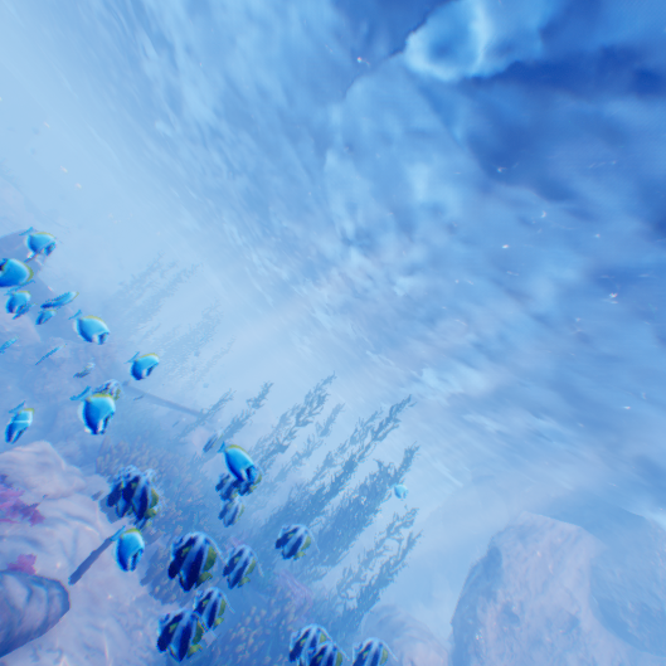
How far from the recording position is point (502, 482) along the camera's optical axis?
23.3 meters

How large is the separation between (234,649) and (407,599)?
22866 mm

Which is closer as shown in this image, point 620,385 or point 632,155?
point 632,155

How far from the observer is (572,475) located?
18.4m

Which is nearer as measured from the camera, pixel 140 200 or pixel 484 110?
pixel 484 110

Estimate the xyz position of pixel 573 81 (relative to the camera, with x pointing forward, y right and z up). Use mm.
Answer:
(7361, 4387, 4549)

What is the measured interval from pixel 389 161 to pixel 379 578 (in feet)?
45.0

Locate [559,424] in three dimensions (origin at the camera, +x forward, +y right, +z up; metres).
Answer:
(16.03, 9.40, -3.84)

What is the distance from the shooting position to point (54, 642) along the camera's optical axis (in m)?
6.36

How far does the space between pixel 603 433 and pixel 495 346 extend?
195 inches

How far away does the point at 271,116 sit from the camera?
16179 millimetres

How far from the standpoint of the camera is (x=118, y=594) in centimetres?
854

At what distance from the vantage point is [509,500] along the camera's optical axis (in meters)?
23.2

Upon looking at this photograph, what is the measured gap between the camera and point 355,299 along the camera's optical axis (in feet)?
76.3

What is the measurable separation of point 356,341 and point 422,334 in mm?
9684

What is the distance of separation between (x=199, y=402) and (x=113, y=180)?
129 feet

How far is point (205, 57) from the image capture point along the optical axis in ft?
55.1

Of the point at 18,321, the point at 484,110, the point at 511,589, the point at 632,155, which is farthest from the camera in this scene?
the point at 18,321

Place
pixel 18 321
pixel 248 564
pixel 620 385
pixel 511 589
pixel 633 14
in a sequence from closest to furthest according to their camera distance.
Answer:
pixel 248 564 → pixel 633 14 → pixel 620 385 → pixel 511 589 → pixel 18 321

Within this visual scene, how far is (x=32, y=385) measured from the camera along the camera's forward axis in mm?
15985

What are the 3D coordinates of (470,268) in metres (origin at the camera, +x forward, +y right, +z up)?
(13.39, 4.62, 2.11)

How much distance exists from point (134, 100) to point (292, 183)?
16317mm

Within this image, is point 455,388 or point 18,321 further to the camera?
point 455,388
